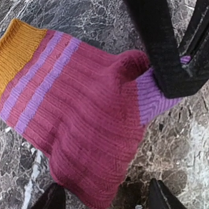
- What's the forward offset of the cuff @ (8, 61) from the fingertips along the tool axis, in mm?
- approximately 104 millimetres
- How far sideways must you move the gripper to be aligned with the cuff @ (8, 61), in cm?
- left 9 centimetres
